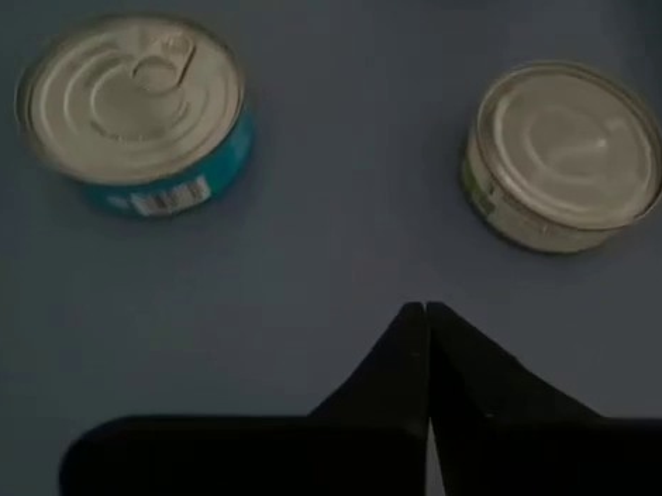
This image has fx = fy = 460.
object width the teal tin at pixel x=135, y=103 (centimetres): 8.1
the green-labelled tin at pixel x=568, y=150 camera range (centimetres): 19.5
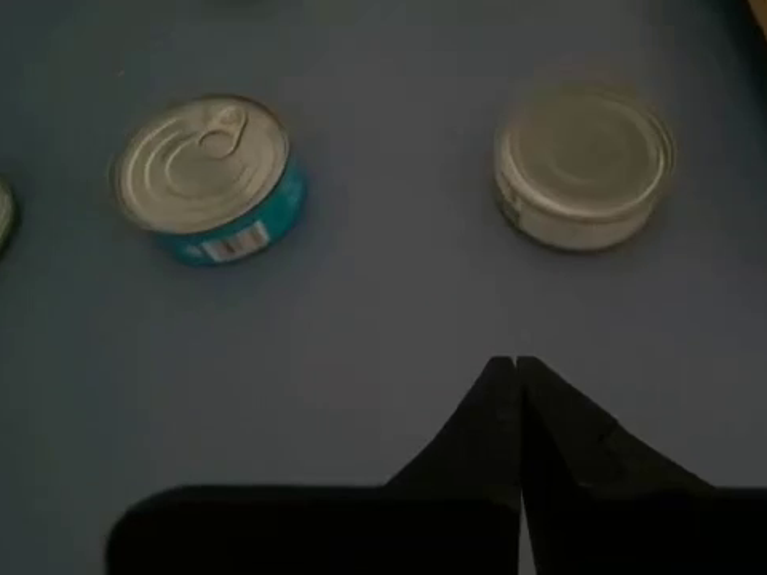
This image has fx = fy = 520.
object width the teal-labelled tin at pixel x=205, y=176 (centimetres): 7.9
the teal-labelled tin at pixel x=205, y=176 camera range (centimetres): 24.8
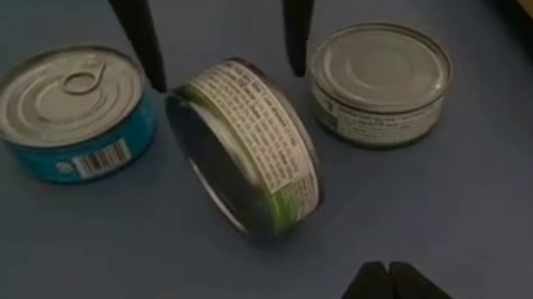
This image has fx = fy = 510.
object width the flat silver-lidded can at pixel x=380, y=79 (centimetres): 8.2
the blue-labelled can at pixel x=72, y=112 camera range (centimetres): 28.0
